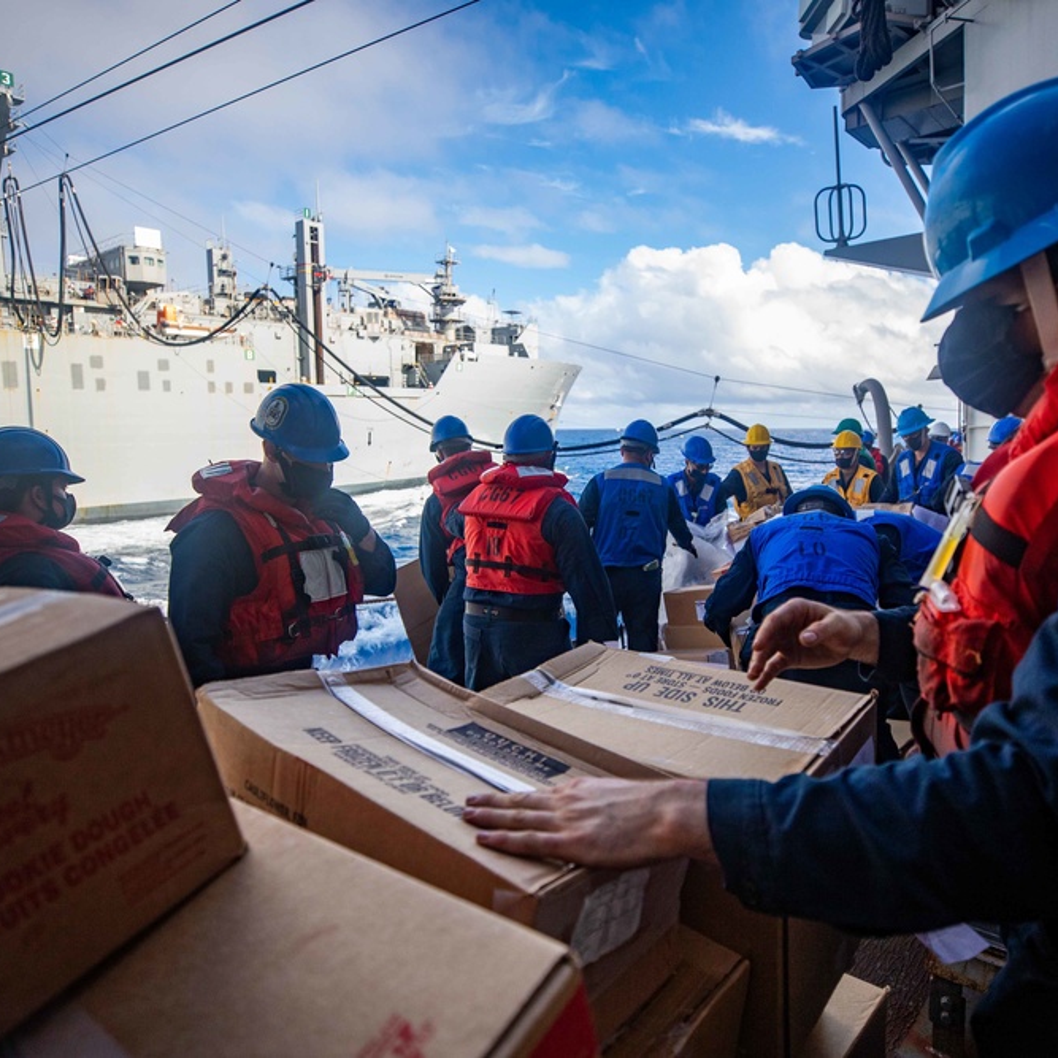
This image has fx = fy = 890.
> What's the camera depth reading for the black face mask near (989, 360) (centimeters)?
88.4 cm
